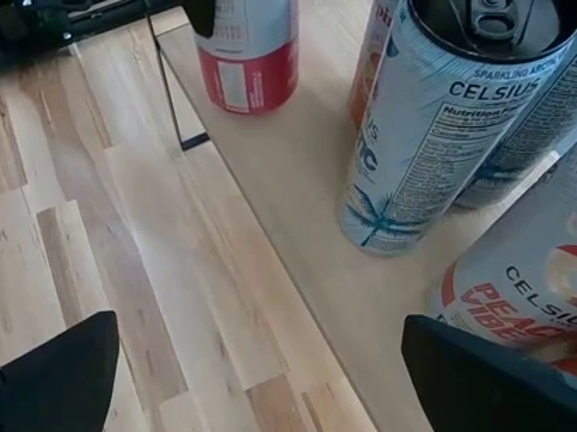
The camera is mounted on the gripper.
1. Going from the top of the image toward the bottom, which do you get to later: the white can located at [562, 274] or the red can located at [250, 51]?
the white can
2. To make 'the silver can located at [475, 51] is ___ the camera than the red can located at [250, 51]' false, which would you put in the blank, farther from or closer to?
farther from
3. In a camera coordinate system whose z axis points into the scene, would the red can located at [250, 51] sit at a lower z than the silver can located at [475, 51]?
no
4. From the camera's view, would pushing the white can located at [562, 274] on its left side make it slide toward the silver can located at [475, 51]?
no
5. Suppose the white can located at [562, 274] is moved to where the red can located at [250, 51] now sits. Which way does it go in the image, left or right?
left
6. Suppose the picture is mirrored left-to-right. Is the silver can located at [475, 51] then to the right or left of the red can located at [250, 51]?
left
